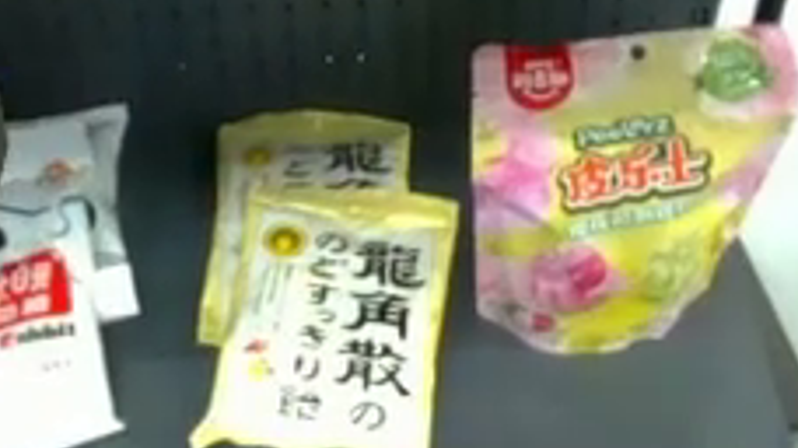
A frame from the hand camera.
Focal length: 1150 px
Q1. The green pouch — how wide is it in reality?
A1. roughly 16.5 cm

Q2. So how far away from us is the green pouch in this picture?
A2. roughly 62.3 cm

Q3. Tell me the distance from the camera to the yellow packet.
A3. roughly 67.7 cm

